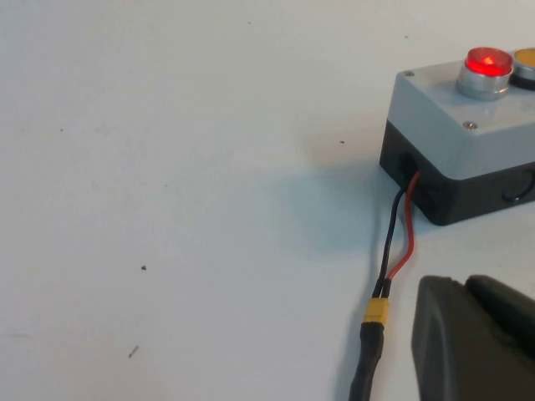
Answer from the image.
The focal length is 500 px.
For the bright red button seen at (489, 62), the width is 2 centimeters.
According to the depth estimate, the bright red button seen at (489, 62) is 27 centimeters from the camera.
